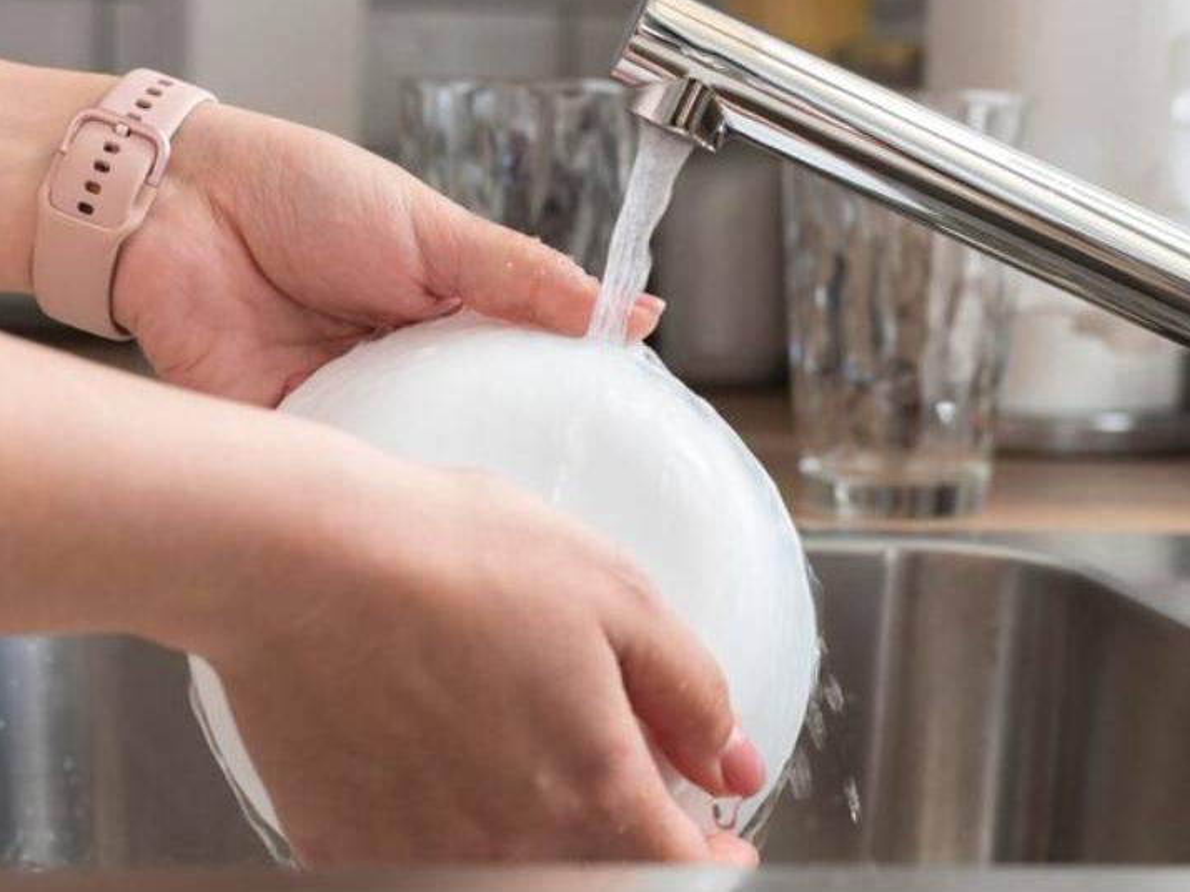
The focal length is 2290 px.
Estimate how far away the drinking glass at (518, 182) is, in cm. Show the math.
Edges: (395, 149), (634, 149)
True size: about 11.5 cm
Apparent size = 634 - 395 = 239 px
Distance = focal length * true size / apparent size = 2290 * 11.5 / 239 = 110.2 cm
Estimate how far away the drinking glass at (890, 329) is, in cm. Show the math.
Edges: (922, 95), (922, 518)
True size: about 18.4 cm
Apparent size = 518 - 95 = 423 px
Distance = focal length * true size / apparent size = 2290 * 18.4 / 423 = 99.6 cm
